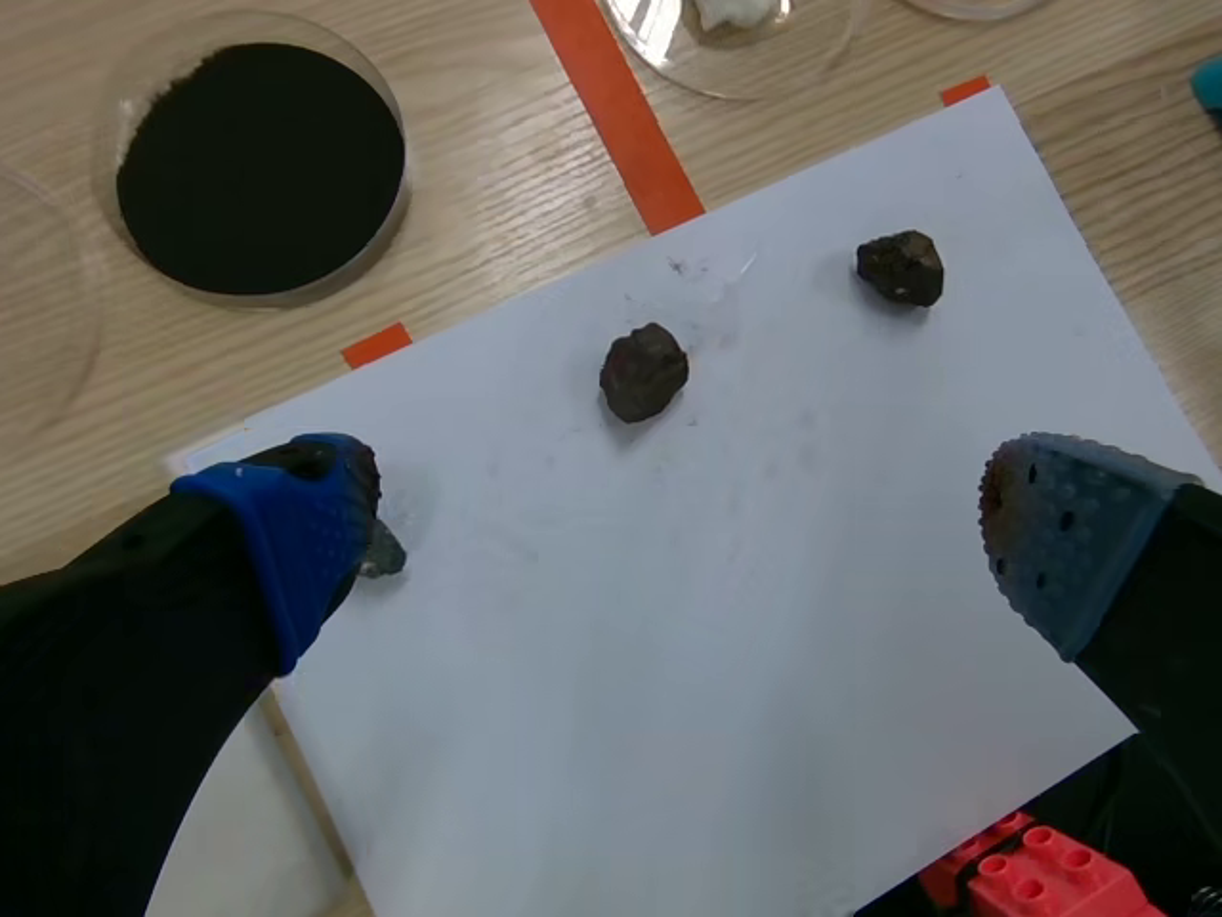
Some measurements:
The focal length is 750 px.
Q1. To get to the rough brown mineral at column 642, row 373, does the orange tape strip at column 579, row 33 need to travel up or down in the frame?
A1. down

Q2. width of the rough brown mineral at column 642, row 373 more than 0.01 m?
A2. yes

